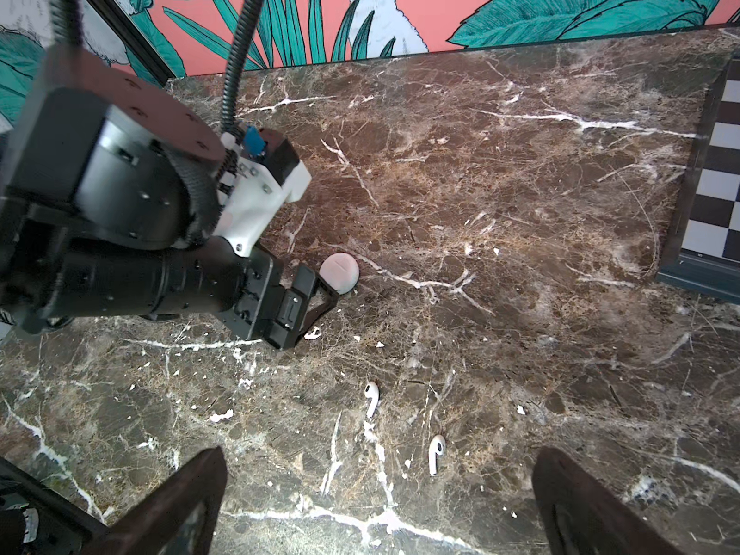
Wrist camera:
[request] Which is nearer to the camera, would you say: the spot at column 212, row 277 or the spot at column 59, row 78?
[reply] The spot at column 59, row 78.
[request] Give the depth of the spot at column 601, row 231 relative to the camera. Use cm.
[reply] About 32.4 centimetres.
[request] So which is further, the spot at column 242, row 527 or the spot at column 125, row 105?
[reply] The spot at column 242, row 527.
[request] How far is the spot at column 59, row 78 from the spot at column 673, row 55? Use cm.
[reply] About 59.2 centimetres.
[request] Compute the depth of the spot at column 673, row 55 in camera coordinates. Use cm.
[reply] About 38.5 centimetres.
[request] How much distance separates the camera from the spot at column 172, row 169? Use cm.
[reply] About 14.6 centimetres.
